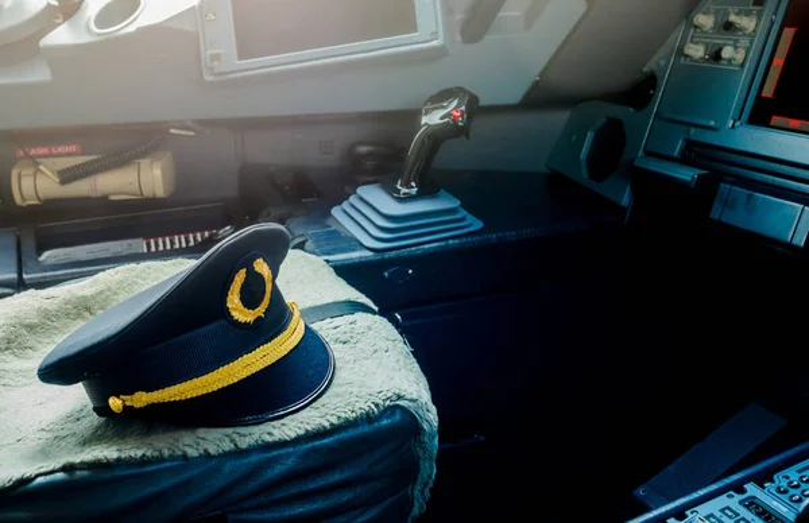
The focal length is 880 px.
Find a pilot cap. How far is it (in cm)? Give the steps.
Location: (202, 343)
Edge pixels: (41, 378), (302, 321)
Span in the image = √((302 - 41)² + (378 - 321)²) = 267 px
True span ≈ 23.2 cm
Distance from the camera = focal length · true span / span in the image = 880 · 23.2 / 267 = 76.5 cm
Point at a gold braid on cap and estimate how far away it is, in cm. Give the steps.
Location: (236, 294)
Edge pixels: (237, 321), (263, 260)
Span in the image = √((263 - 237)² + (321 - 260)²) = 66 px
True span ≈ 5.8 cm
Distance from the camera = focal length · true span / span in the image = 880 · 5.8 / 66 = 77.3 cm
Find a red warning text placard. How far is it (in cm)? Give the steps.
Location: (50, 150)
Edge pixels: (16, 152), (80, 148)
Span in the image = √((80 - 16)² + (152 - 148)²) = 64 px
True span ≈ 9.6 cm
Distance from the camera = focal length · true span / span in the image = 880 · 9.6 / 64 = 132.0 cm
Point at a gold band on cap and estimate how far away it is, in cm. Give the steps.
Location: (221, 372)
Edge pixels: (116, 413), (305, 330)
Span in the image = √((305 - 116)² + (413 - 330)²) = 206 px
True span ≈ 18.1 cm
Distance from the camera = focal length · true span / span in the image = 880 · 18.1 / 206 = 77.3 cm
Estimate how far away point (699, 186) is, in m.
1.274
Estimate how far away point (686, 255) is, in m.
1.366
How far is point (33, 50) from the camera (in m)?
1.243
